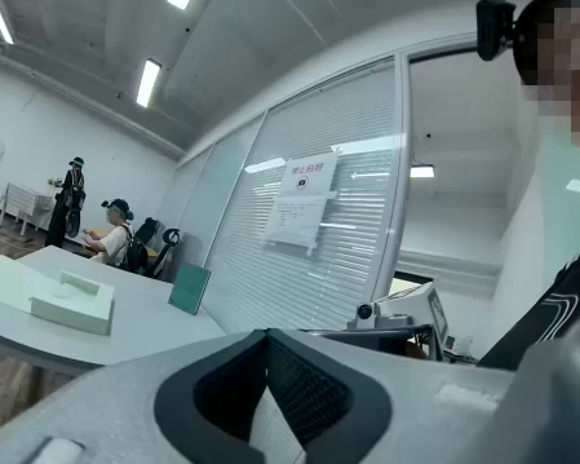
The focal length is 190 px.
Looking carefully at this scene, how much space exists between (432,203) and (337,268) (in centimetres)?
351.3

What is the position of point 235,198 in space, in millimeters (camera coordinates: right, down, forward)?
(-396, -250, 1385)

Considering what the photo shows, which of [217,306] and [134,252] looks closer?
[217,306]

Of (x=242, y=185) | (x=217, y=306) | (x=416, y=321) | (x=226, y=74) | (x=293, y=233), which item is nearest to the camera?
(x=416, y=321)

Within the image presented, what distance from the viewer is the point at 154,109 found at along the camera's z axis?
2.96m

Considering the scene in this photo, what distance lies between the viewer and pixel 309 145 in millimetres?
1072

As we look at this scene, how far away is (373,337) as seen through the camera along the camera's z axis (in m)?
0.13

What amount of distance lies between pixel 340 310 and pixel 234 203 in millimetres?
1052

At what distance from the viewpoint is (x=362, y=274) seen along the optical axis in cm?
64.2

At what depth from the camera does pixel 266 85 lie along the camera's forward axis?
2058 millimetres

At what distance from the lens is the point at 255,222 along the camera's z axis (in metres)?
1.12

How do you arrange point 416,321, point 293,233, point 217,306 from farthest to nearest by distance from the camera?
point 217,306, point 293,233, point 416,321

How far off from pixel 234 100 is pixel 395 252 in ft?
11.38

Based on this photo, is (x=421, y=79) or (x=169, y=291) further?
(x=421, y=79)

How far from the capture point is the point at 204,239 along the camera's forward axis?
1.49m

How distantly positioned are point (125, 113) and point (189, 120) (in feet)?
4.55

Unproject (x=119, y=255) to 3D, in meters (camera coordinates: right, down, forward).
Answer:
(-1.555, 0.211, 1.401)

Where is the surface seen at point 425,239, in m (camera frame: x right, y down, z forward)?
(2.356, 0.126, 3.072)

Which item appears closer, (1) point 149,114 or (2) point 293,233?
(2) point 293,233

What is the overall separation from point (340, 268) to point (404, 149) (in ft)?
1.73

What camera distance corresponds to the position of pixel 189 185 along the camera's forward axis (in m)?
2.54

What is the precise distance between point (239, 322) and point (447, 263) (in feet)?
11.24

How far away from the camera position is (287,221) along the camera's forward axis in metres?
0.94
